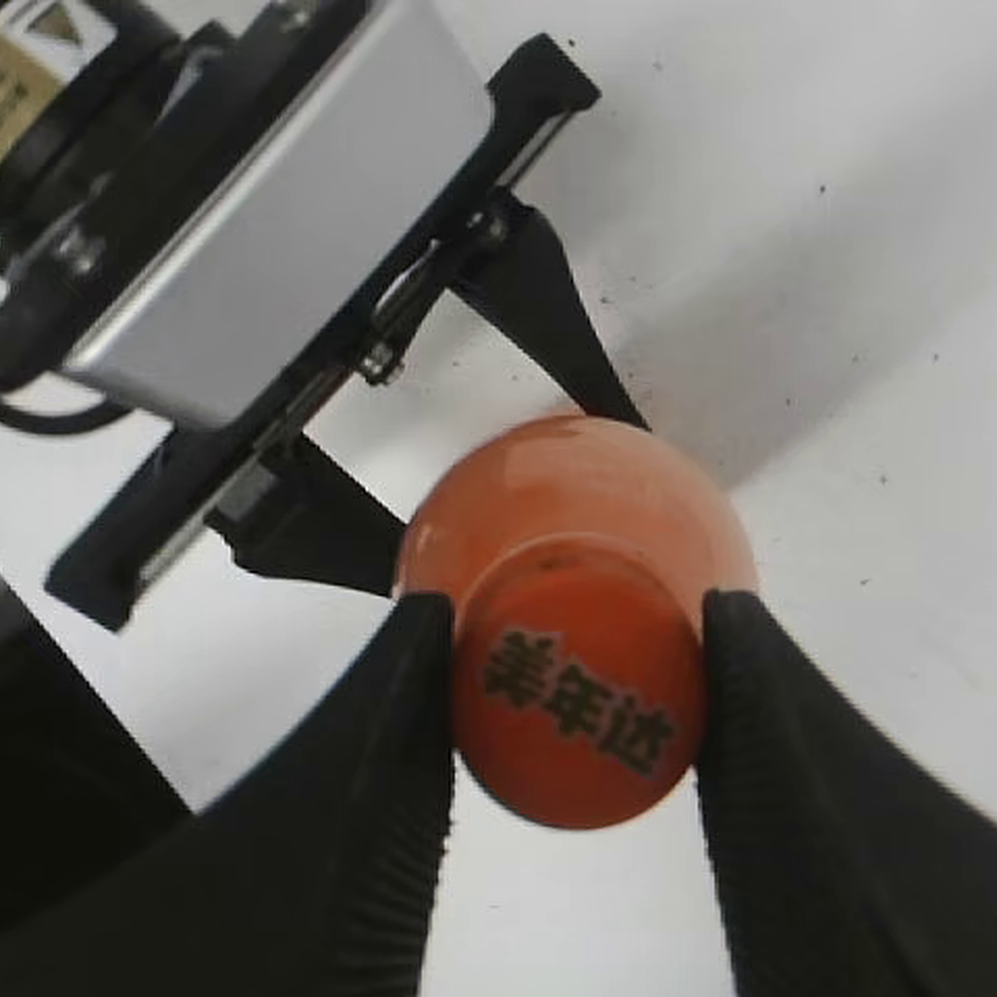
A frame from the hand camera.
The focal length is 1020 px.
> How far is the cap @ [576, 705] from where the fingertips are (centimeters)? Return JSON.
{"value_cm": 1.0}
